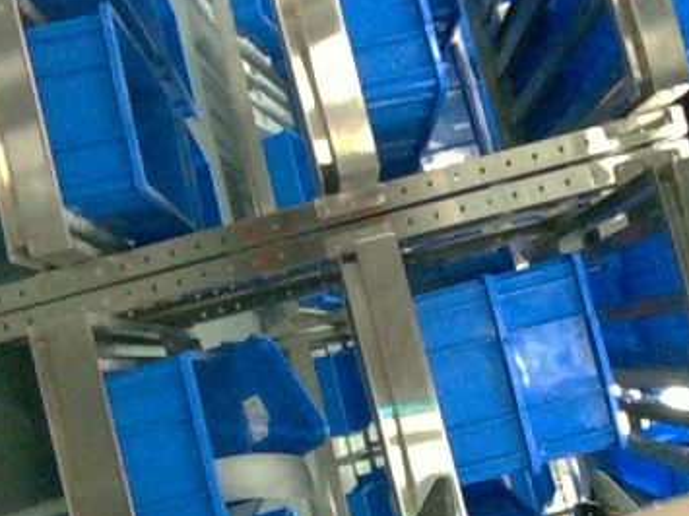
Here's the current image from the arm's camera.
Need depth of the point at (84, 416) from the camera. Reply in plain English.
Maybe 1.37 metres.

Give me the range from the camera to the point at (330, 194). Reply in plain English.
The point at (330, 194) sits about 1.47 metres away.

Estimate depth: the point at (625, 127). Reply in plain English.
Close to 1.40 metres.

